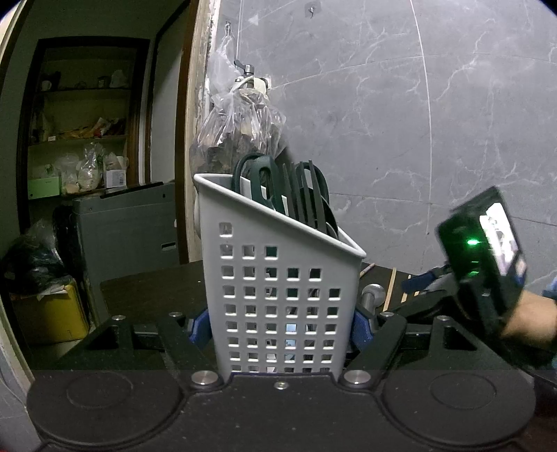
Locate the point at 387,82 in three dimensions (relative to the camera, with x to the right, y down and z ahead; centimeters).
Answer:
(21.7, -32.0, 42.5)

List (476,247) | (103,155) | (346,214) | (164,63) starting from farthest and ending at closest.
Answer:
(103,155), (164,63), (346,214), (476,247)

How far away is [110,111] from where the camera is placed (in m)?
1.401

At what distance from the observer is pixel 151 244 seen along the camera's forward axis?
1.046m

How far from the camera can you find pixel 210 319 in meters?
0.115

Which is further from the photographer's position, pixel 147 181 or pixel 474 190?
pixel 147 181

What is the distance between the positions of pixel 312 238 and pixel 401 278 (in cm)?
41.3

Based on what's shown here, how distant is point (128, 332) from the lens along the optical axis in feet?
0.245

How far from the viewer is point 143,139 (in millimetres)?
1563

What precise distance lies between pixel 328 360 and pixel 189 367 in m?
0.078

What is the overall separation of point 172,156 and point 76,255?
73.0 cm

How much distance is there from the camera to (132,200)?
940 mm

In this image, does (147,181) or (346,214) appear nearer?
(346,214)

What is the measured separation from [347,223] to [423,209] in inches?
6.88

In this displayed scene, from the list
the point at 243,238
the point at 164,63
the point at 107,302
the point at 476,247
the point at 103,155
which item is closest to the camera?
the point at 243,238

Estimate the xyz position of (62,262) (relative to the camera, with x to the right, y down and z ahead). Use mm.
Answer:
(-1277, 136, 1114)

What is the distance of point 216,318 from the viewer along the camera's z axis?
114 millimetres

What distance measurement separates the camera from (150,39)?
1344mm

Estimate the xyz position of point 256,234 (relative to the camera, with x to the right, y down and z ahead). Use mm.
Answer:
(-10, -2, 103)

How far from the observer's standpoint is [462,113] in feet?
1.110

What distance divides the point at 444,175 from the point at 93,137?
6.383 feet

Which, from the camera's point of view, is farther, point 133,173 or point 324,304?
point 133,173

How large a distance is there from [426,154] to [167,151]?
52.71 inches
